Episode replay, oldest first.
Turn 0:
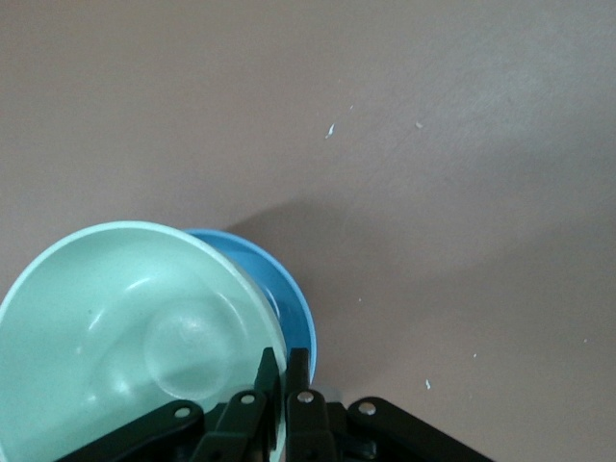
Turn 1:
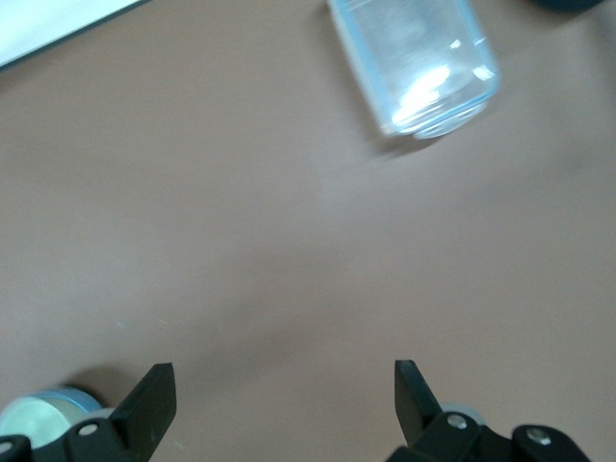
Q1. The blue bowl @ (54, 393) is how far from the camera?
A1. Looks like 47.4 centimetres.

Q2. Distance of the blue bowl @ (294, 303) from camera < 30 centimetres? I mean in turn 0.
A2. yes

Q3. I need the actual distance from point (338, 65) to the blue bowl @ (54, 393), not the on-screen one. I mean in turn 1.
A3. Somewhere around 56.1 centimetres.

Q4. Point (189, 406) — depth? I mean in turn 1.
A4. Somewhere near 53.6 centimetres.

